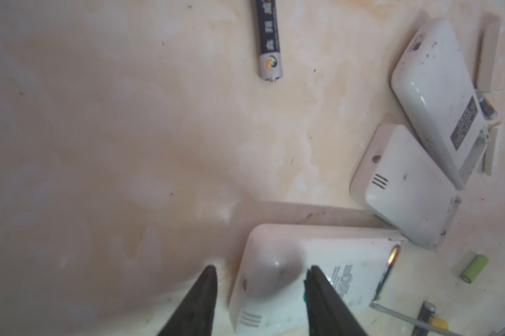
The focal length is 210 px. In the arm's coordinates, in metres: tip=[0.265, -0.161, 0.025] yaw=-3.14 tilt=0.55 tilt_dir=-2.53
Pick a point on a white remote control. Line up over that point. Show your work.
White remote control: at (293, 263)
Spot straight below the gripper: (259, 280)
Gap right in the image ~ 0.016 m
Gap up in the image ~ 0.004 m
Image right, in the arm's axes = (cos(yaw), sin(yaw)) = (cos(-3.14), sin(-3.14)) = (-1.000, -0.002)
Image up, in the arm's axes = (-sin(yaw), cos(yaw)) = (0.002, -1.000)
Move = gap right * image right + gap up * image up = 0.016 * (-1.000, -0.002) + 0.004 * (0.002, -1.000) = (-0.016, -0.004) m
New position = tip + move = (0.265, -0.161) + (-0.016, -0.004) = (0.249, -0.165) m
Distance to move = sqrt((-0.016)**2 + (-0.004)**2) = 0.016 m
Lined up to begin with (within 0.02 m)? 0.016 < 0.02, so yes
